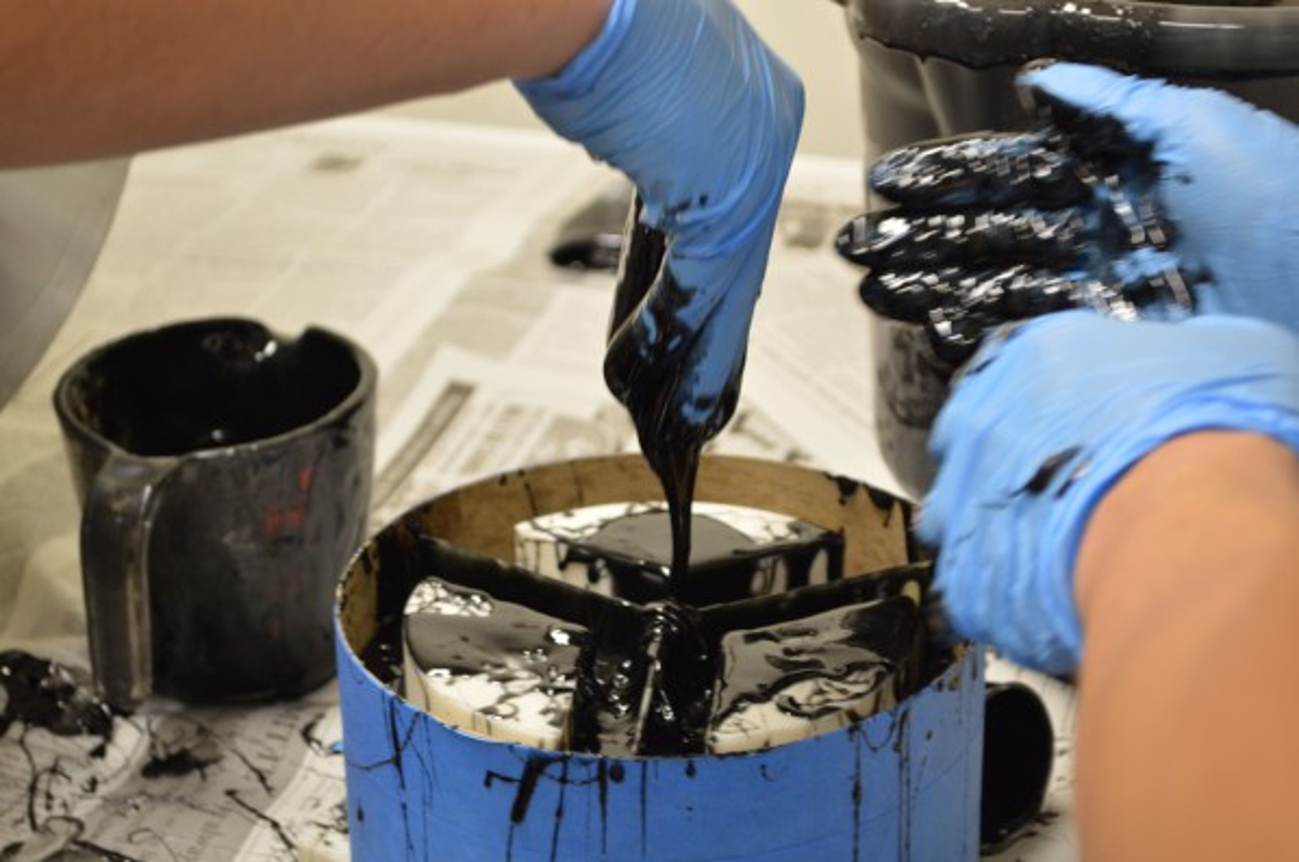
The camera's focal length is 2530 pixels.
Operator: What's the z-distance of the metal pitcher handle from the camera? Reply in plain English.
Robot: It's about 1160 mm away.
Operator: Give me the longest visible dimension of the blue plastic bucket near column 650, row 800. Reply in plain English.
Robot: Estimated 248 mm.
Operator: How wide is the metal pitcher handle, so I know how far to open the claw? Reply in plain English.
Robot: Approximately 29 mm.
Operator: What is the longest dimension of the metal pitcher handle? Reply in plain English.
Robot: 116 mm, roughly.
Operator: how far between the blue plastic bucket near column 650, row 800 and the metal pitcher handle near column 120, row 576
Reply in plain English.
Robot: My estimate is 333 mm.
